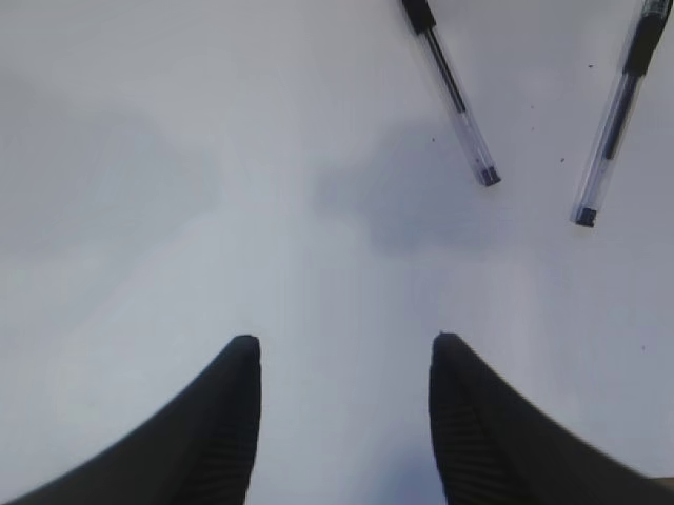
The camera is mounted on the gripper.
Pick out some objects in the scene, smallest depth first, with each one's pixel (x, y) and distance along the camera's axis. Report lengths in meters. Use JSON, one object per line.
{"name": "black pen", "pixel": [422, 20], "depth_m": 0.256}
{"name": "black pen", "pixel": [633, 82], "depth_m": 0.274}

